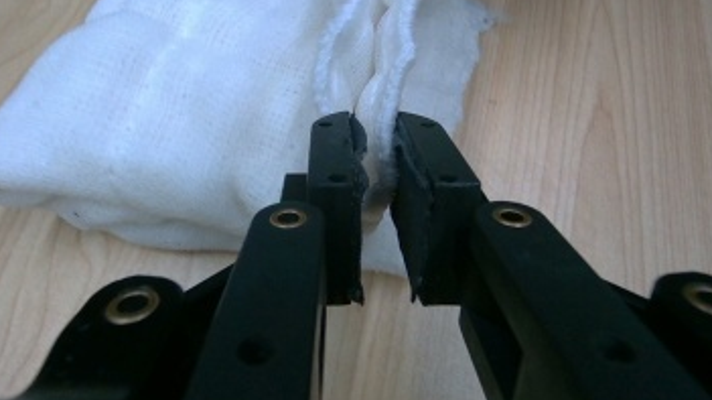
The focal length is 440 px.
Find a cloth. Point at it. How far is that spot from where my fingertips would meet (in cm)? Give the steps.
Where the fingertips would meet: pixel (382, 170), depth ≈ 11.2 cm
Cloth: pixel (278, 23), depth ≈ 12.9 cm
Forward = object depth − fingertip depth = 12.9 − 11.2 = 1.7 cm
Right of the fingertips ≈ -2.9 cm
Down from the fingertips ≈ -4.3 cm
Distance = √(forward² + right² + down²) = √(1.7² + (-2.9)² + (-4.3)²) = 5.5 cm
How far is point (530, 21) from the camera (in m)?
0.18
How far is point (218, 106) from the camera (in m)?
0.11
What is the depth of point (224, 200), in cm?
10.8
